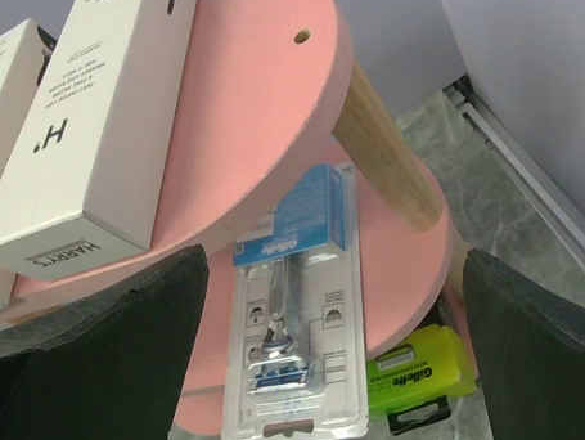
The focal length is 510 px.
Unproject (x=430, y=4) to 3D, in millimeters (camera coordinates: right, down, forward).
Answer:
(153, -241, 540)

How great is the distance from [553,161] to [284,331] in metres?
0.339

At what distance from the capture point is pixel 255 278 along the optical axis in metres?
0.385

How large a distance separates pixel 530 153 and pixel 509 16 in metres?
0.211

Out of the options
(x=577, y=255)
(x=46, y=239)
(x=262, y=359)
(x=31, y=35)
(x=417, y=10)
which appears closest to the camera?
(x=46, y=239)

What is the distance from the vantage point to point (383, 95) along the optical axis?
627 mm

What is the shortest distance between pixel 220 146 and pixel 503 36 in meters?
0.331

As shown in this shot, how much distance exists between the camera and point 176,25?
254 mm

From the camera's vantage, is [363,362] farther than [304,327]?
No

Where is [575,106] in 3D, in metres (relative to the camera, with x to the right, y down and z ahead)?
(0.219, -0.088, 0.365)

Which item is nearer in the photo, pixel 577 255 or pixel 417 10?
pixel 577 255

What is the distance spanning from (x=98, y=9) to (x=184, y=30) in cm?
4.1

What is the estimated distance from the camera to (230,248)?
1.364 feet

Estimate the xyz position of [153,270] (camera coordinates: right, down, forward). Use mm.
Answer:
(-33, 12, 126)

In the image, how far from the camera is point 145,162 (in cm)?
20.9

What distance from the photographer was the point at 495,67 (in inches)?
19.44

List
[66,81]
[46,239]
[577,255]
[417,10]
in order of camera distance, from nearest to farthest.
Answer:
[46,239]
[66,81]
[577,255]
[417,10]

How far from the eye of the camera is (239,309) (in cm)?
38.0

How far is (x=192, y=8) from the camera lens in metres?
0.271

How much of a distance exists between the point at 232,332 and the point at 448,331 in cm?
17.4

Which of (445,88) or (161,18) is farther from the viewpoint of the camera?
(445,88)

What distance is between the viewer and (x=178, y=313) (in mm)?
130

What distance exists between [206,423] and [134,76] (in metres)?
0.436
